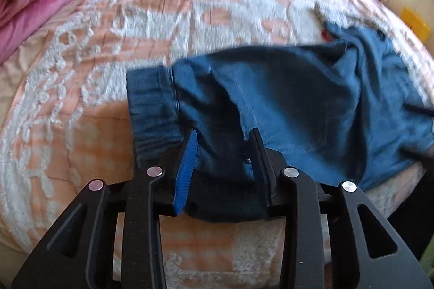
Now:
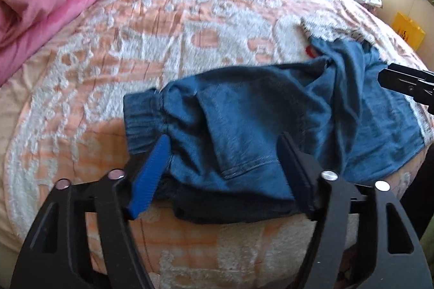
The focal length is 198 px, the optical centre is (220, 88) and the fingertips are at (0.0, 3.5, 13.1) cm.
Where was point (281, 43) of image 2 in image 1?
[296, 25]
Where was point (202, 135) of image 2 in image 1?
[219, 116]
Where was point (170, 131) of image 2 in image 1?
[183, 109]
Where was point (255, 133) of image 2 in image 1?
[277, 117]
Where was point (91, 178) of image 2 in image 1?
[88, 169]
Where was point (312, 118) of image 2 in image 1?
[337, 103]
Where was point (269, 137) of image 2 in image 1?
[291, 122]
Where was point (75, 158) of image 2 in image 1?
[69, 145]
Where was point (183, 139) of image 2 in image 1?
[197, 119]
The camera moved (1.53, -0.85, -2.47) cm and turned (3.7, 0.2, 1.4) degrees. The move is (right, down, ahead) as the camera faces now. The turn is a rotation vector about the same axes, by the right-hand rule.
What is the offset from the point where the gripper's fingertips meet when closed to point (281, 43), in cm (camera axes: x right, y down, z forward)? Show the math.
Match in image 1: (296, 25)
Lens distortion: too large to triangulate
Depth by eye ~ 32.9 cm
Right of the camera ~ 10.7 cm
Down from the camera ~ -7.9 cm
Offset = (right, down, depth) - fingertips = (10.7, -7.9, 32.9) - (0.0, 3.5, 13.1) = (10.7, -11.4, 19.8) cm
Between the fingers? no
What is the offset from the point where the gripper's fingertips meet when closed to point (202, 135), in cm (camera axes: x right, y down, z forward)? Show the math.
Match in image 1: (219, 116)
Lens distortion: small
With the camera's turn undone = (219, 116) rotated by (-3.7, -0.2, -1.4) degrees = (219, 129)
Parallax in x = 219 - 202 = 17 px
Pixels from centre = 219 - 220 = -1 px
Depth = (focal length * move right - pixels from centre * move ahead) / parallax = (198 * 1.53 - (-1) * (-2.47)) / 17 = (302.94 - 2.47) / 17 = 300.47 / 17 = 17.7 cm
Right of the camera = (x - centre x) * depth / focal length = (202 - 220) * 17.7 / 198 = -1.6 cm
Down from the camera = (y - centre y) * depth / focal length = (135 - 88) * 17.7 / 198 = 4.2 cm
Offset = (right, down, depth) - fingertips = (-1.6, 4.2, 17.7) - (0.0, 3.5, 13.1) = (-1.6, 0.7, 4.6) cm
Between the fingers? no
